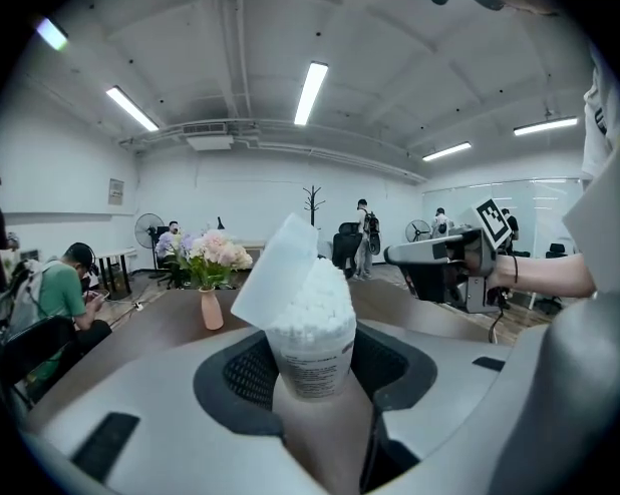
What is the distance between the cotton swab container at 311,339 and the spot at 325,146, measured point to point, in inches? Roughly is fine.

Around 154 inches.

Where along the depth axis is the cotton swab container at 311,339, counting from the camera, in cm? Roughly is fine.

Around 7 centimetres.

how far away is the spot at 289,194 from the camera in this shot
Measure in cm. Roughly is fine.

Around 322 centimetres.

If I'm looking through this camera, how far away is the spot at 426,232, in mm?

Around 3681 millimetres.

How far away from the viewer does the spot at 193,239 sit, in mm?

Around 329 millimetres.

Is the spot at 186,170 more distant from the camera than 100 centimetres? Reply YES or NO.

YES.

